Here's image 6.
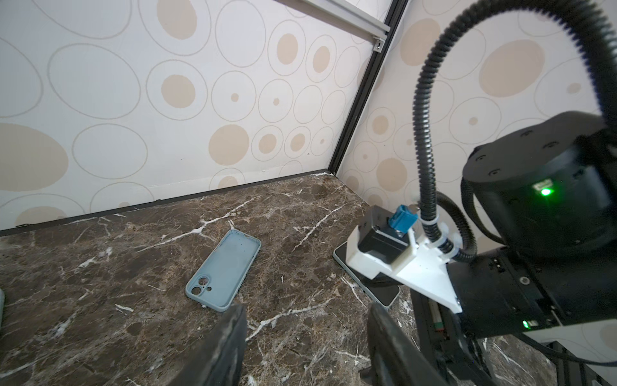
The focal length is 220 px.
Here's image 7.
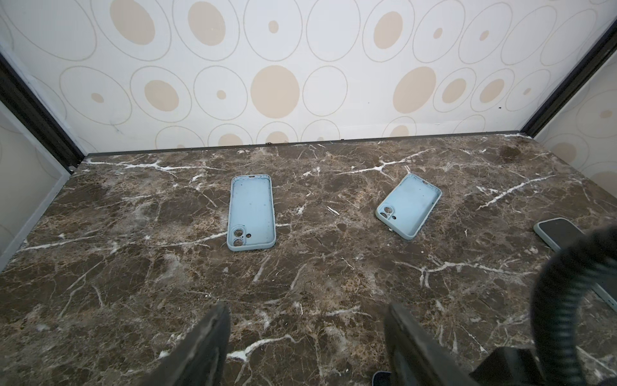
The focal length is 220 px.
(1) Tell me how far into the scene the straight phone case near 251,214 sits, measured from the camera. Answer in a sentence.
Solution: That's 14.7 in.
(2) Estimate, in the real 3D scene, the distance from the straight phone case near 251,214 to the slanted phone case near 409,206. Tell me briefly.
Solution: Roughly 11.5 in in a straight line.
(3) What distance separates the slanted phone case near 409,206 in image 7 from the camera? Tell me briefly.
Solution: Around 16.1 in.
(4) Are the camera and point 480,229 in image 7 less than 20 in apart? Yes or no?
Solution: Yes.
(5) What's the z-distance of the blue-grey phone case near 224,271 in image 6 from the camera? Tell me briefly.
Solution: 15.2 in or so.
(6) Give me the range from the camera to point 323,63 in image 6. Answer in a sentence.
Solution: The camera is 22.6 in from point 323,63 in image 6.
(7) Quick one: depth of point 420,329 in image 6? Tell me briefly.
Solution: 6.7 in from the camera.
